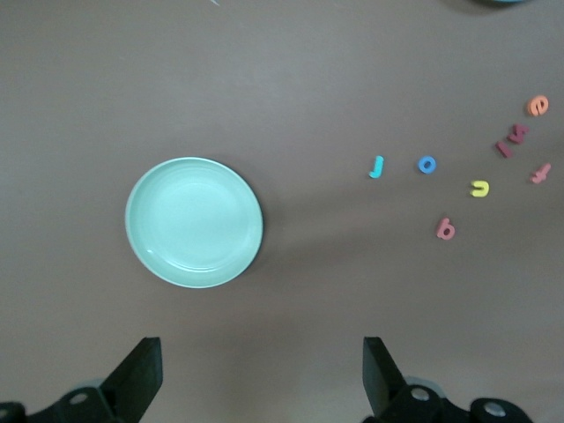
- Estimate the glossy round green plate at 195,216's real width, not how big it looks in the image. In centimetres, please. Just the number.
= 19.8
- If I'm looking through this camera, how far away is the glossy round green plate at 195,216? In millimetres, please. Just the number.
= 517
